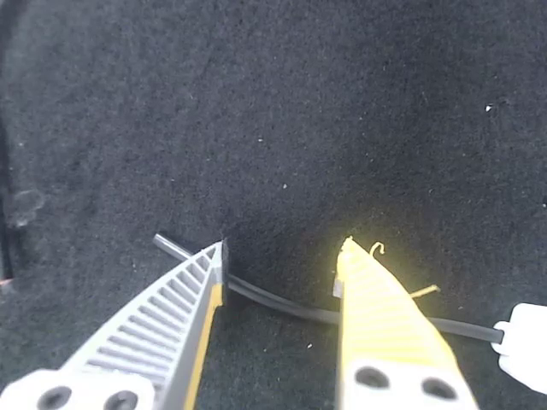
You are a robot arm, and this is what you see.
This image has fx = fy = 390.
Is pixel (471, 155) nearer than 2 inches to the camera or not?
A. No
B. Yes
A.
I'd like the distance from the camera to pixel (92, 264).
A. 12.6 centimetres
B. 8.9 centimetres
A.
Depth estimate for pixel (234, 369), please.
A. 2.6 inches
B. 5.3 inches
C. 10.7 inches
B.
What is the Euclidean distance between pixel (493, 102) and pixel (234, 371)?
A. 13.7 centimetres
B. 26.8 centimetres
A.
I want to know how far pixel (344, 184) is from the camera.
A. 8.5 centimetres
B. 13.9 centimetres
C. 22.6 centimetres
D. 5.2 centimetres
B.
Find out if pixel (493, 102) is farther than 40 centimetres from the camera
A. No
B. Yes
A.
